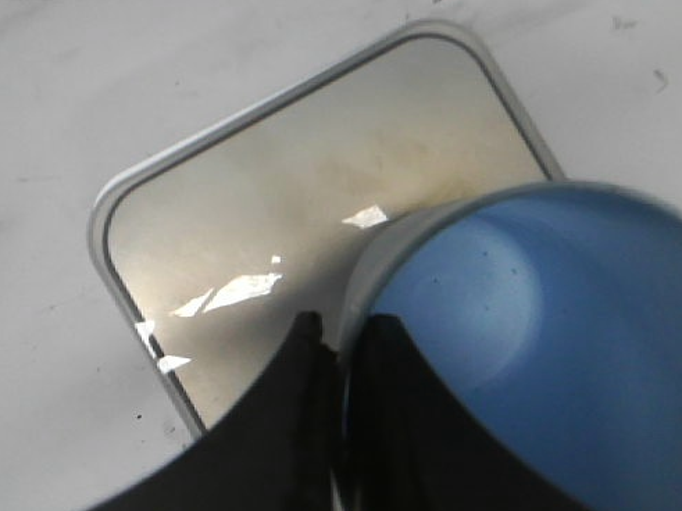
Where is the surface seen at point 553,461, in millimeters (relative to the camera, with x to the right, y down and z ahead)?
(53, 51, 174)

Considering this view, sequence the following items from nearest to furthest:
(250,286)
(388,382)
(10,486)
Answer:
(388,382) < (250,286) < (10,486)

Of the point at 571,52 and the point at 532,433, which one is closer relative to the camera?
the point at 532,433

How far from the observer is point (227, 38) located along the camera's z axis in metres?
0.248

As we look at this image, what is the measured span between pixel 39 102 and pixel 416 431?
0.215 meters

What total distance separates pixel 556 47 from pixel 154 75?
0.151 meters

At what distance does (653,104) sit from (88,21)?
214 millimetres

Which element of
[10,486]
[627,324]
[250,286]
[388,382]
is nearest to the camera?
[388,382]

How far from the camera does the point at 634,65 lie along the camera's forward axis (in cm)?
25.7

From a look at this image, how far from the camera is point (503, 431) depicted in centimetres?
18.6

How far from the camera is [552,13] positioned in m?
0.256

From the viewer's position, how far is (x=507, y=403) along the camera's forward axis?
0.627 feet

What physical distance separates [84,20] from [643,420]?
22.3 cm

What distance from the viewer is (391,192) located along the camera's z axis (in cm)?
21.1

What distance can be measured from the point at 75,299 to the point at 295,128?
0.340ft

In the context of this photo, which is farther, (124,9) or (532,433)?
(124,9)

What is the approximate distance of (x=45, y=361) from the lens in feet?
0.807

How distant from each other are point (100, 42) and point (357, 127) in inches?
4.18

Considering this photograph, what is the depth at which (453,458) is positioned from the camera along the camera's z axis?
0.077 metres

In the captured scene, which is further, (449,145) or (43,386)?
(43,386)

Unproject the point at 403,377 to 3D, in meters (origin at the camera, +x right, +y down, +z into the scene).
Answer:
(0.009, 0.017, 0.099)

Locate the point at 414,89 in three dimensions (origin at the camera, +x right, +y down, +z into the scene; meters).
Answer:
(0.023, -0.053, 0.213)

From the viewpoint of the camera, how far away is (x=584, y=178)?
25.4cm
